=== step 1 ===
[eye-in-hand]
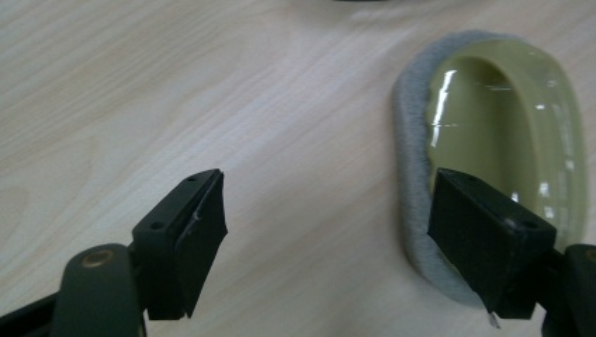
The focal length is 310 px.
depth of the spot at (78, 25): 16.1 centimeters
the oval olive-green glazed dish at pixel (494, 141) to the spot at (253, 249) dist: 12.6 centimeters
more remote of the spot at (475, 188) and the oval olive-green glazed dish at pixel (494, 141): the oval olive-green glazed dish at pixel (494, 141)
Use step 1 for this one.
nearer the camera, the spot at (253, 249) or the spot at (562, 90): the spot at (562, 90)
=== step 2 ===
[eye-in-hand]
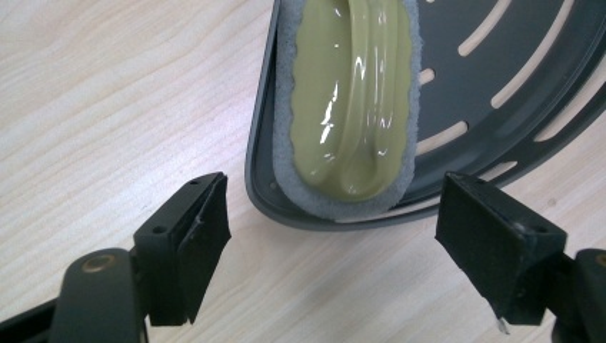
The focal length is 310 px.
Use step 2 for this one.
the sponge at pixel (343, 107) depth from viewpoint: 14.6 centimeters
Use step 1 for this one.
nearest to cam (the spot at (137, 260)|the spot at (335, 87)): the spot at (137, 260)
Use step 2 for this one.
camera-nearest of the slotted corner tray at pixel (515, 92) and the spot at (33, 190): the spot at (33, 190)
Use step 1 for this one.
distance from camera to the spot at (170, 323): 15.5 centimeters
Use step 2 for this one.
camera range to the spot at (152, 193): 17.8 centimeters
